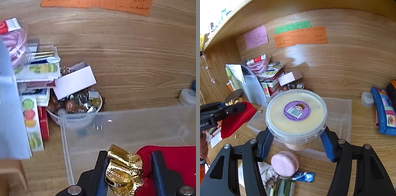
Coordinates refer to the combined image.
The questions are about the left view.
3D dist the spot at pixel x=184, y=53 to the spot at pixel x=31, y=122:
37.4 centimeters
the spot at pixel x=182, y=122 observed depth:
34.0 centimeters
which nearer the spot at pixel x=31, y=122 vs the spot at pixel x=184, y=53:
The spot at pixel x=31, y=122
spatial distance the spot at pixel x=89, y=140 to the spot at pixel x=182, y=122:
19.2 centimeters
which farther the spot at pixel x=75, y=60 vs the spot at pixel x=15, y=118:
The spot at pixel x=75, y=60
